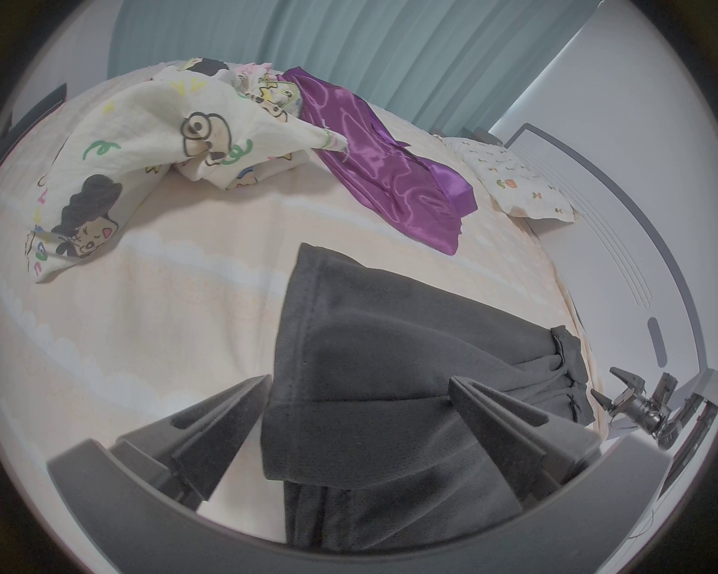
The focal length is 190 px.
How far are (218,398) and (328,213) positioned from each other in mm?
146

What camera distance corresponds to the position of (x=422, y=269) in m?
0.173

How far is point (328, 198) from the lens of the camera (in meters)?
0.165

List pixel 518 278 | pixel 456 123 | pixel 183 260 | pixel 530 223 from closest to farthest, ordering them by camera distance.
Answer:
pixel 183 260, pixel 518 278, pixel 530 223, pixel 456 123

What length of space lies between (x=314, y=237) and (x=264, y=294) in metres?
0.057

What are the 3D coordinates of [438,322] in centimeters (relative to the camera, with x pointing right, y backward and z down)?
(6.5, -14.9, 2.9)

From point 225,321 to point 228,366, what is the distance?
0.074 feet

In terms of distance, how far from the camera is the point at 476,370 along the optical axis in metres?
0.139

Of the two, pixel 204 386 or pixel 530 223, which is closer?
pixel 204 386

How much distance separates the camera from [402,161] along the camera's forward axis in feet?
0.590

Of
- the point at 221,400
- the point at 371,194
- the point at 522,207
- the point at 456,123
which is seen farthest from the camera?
the point at 456,123

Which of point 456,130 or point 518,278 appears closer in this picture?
point 518,278

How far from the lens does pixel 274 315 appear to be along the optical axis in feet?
0.324

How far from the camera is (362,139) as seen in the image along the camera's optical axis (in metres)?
0.185

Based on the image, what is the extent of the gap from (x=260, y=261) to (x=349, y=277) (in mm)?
56

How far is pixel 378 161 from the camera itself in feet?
0.607

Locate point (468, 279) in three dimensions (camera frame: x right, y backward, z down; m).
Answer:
(0.127, -0.205, -0.009)

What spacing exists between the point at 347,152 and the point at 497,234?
367mm

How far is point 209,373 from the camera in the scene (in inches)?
2.82

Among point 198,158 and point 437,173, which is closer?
point 198,158

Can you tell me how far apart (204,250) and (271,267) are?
43 millimetres

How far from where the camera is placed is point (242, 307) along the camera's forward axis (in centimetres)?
9.3

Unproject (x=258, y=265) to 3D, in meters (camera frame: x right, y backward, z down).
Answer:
(-0.059, -0.108, -0.013)
